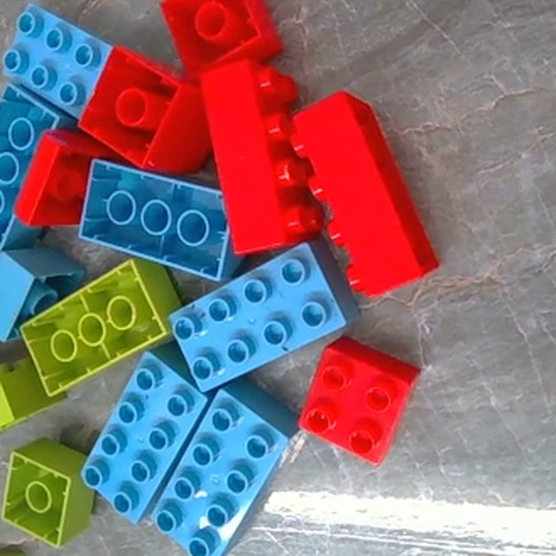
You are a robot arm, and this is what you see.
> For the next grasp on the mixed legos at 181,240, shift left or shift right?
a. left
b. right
a
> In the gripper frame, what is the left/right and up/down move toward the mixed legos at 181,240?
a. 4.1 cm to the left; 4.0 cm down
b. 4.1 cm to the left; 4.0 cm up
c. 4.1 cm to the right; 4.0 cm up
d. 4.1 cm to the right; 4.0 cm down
a
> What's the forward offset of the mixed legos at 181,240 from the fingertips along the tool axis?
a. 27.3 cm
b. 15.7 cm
b
